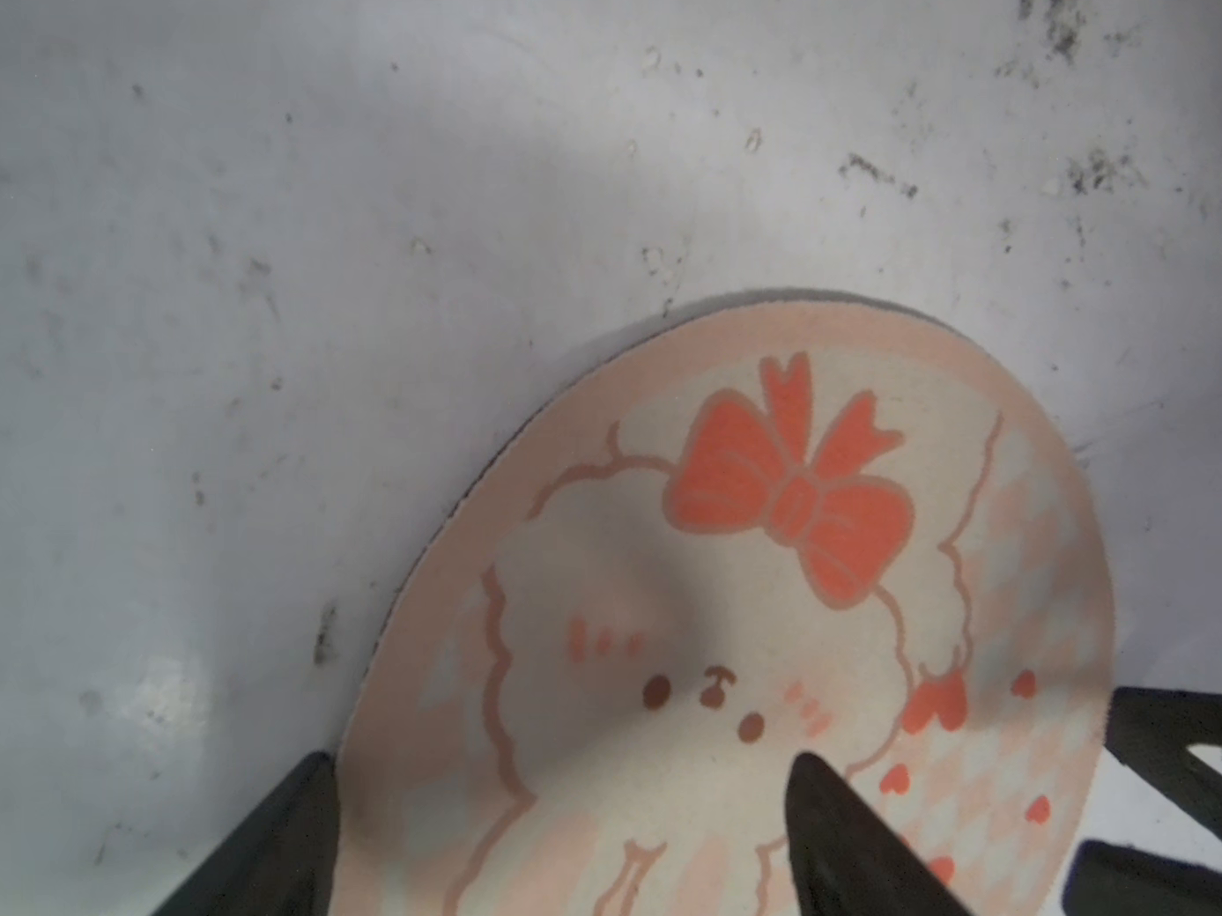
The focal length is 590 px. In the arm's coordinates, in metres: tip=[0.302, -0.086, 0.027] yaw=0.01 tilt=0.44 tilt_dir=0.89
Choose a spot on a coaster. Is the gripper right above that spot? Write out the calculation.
Coaster: at (775, 552)
Going straight down, the gripper lands at: (566, 764)
Gap right in the picture ~ 0.038 m
Gap up in the picture ~ 0.032 m
Picture right, in the arm's axes = (cos(yaw), sin(yaw)) = (cos(0.01), sin(0.01)) = (1.000, 0.010)
Picture up, in the arm's axes = (-sin(yaw), cos(yaw)) = (-0.010, 1.000)
Move = gap right * picture right + gap up * picture up = 0.038 * (1.000, 0.010) + 0.032 * (-0.010, 1.000) = (0.038, 0.032) m
Goal = tip + move = (0.302, -0.086) + (0.038, 0.032) = (0.340, -0.054) m
Length of the move = sqrt(0.038**2 + 0.032**2) = 0.050 m
Lined up (within 0.02 m)? 0.050 >= 0.02, so no
